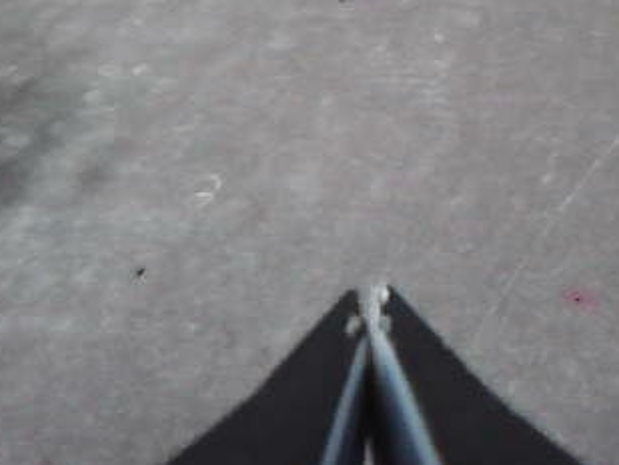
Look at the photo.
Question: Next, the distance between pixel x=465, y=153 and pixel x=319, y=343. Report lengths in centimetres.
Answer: Around 27.5 centimetres

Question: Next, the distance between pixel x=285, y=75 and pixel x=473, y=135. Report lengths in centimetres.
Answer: Around 11.2 centimetres

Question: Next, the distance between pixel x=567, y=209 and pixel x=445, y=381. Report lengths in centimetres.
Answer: Around 25.0 centimetres

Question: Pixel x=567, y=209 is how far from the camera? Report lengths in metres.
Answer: Around 0.336 metres

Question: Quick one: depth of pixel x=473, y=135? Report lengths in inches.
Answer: Around 15.1 inches

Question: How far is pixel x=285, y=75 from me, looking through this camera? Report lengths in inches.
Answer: Around 17.7 inches

